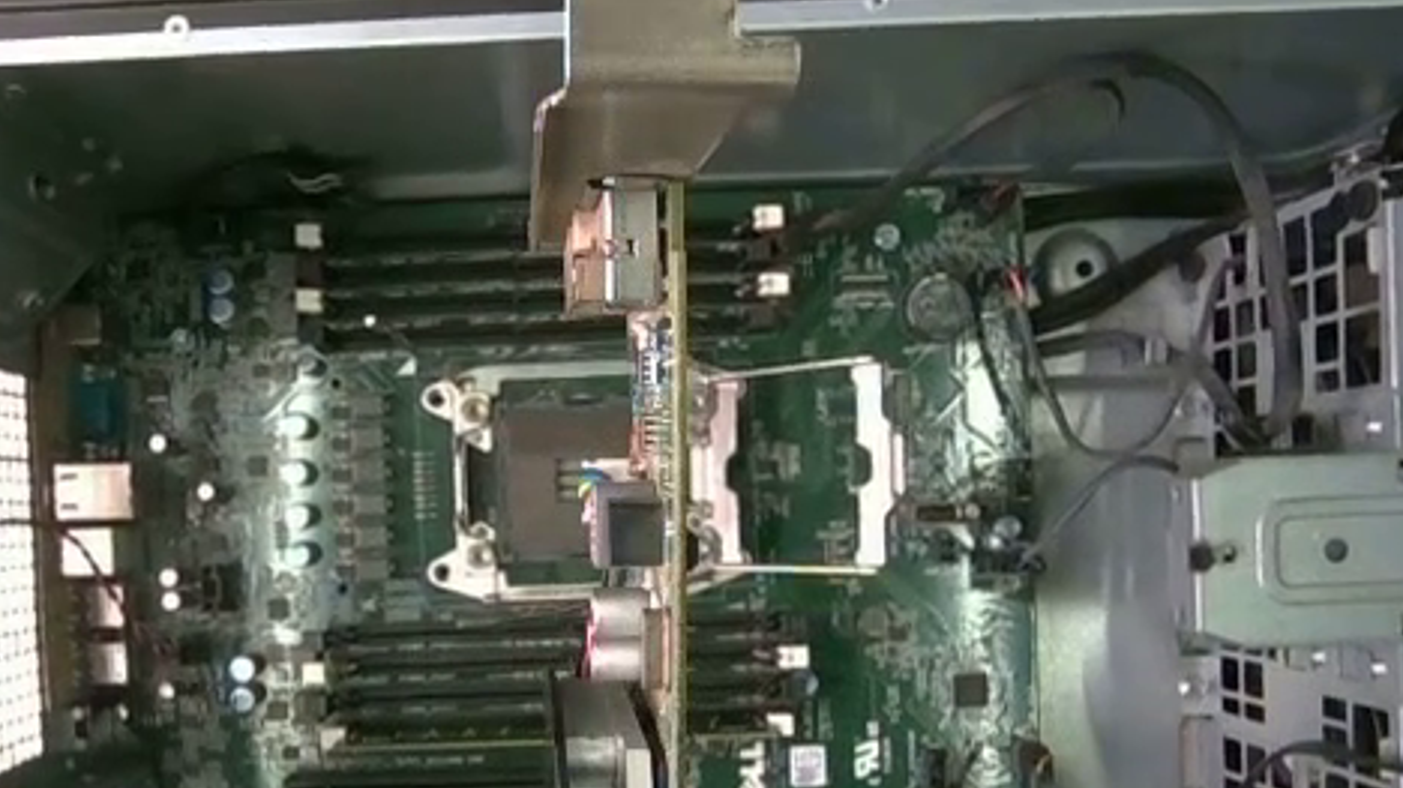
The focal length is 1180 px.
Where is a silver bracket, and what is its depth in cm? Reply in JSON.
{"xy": [1317, 546], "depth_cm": 29.7}
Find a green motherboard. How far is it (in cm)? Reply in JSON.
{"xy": [352, 394], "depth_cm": 37.9}
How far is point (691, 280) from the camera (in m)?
0.374
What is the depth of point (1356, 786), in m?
0.318
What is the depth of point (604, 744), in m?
0.145
